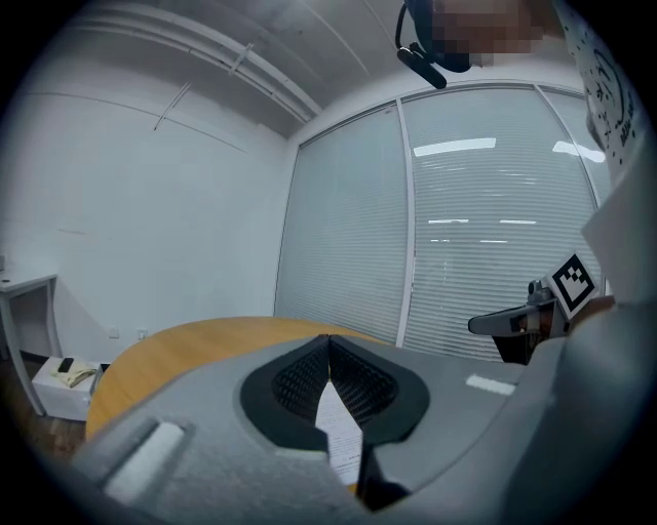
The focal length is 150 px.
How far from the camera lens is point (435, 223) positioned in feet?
2.17

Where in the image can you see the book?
(338, 440)

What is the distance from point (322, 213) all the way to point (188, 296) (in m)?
1.25

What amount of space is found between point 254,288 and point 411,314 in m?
1.26

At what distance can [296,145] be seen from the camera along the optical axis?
1.56m

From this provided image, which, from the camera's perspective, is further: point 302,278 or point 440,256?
point 302,278

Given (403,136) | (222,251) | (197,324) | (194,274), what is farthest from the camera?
(222,251)

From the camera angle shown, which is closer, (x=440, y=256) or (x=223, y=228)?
(x=440, y=256)

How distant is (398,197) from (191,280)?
1.57 m

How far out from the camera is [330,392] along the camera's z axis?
0.32 m

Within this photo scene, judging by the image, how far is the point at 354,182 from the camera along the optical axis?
1.01 m

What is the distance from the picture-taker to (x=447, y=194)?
24.91 inches

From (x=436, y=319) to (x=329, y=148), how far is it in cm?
151.9

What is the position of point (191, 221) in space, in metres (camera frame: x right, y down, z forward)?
(-1.088, -0.312, 0.990)

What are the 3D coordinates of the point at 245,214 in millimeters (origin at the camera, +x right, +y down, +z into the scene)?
(-758, -430, 1318)

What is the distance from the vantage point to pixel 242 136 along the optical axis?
4.200ft

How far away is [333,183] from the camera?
1130mm

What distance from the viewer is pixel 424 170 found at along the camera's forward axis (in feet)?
2.33
